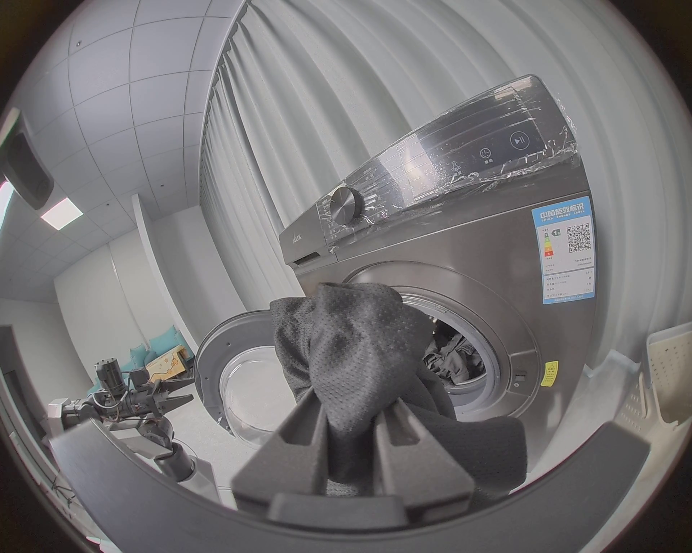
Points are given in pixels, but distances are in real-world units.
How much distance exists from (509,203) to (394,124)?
2.150 ft

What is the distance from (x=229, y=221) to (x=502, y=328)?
105.19 inches

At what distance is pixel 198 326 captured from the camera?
3.067m

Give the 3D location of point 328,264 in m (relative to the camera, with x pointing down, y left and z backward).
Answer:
(-0.025, 0.038, -0.390)

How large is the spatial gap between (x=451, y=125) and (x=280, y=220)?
1.279 m

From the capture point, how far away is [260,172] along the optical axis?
1.180m

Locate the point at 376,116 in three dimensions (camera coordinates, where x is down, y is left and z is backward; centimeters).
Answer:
(-60.1, -11.3, -56.7)

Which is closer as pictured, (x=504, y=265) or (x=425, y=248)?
(x=504, y=265)

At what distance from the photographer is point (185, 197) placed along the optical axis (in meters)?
2.910

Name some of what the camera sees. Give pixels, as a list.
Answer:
- dark grey textured fabric garment (353,346)

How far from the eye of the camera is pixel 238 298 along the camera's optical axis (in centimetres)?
365.3

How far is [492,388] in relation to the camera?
0.241m

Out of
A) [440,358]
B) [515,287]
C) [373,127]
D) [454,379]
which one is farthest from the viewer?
[373,127]

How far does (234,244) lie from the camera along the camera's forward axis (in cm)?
232.2

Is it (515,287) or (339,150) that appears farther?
(339,150)

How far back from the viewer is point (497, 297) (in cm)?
19.5

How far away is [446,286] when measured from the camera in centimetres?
24.3

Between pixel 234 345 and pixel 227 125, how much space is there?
190.3 cm
